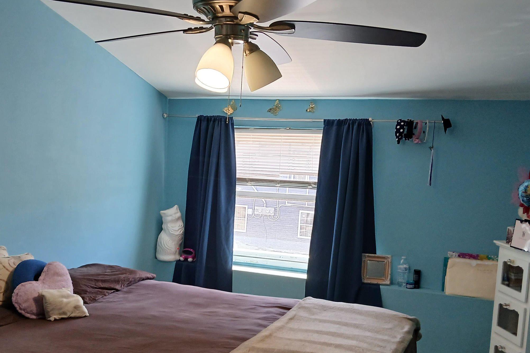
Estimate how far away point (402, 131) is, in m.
3.868
